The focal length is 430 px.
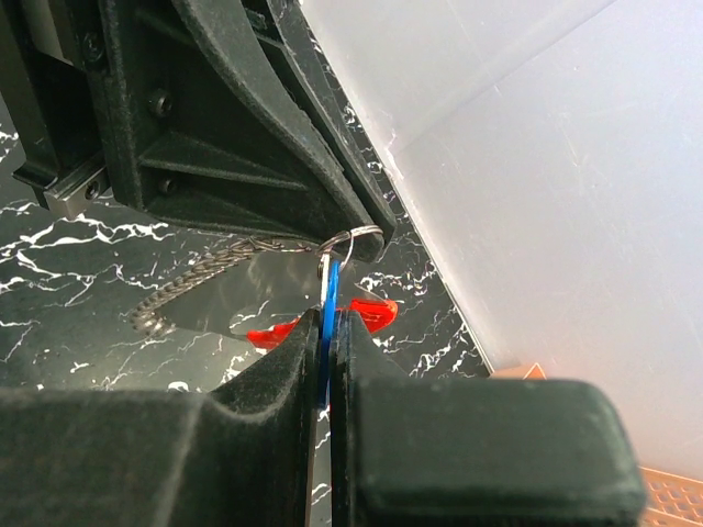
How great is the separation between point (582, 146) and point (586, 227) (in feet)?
0.387

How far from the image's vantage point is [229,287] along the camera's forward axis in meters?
0.538

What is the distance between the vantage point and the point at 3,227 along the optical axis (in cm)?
41.8

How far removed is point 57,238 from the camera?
0.443 m

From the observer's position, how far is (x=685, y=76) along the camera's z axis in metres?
0.516

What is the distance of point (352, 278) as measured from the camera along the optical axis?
26.19 inches

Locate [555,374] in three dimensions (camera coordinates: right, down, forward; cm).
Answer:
(34.7, 18.4, 73.5)

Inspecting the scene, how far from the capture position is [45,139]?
11.2cm

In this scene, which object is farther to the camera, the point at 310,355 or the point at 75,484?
the point at 310,355

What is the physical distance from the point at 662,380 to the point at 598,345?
0.094 meters

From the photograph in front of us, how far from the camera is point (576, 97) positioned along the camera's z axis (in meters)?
0.598

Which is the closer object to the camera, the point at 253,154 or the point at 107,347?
the point at 253,154

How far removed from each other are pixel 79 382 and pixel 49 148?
0.378 meters

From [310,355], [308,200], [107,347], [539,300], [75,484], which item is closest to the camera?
[75,484]

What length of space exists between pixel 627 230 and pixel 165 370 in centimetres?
62.7

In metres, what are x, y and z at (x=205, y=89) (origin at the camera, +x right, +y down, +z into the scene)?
(-0.039, -0.047, 0.114)

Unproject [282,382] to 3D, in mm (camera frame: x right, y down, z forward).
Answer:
(-14, 23, 85)

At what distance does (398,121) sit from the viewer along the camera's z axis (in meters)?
0.792

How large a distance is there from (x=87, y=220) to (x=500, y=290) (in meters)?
0.627

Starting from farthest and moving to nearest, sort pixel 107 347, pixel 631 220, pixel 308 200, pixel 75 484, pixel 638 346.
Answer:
pixel 638 346 > pixel 631 220 > pixel 107 347 > pixel 308 200 > pixel 75 484

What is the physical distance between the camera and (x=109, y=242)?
1.551 ft

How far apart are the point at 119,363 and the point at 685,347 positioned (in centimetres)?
72.0
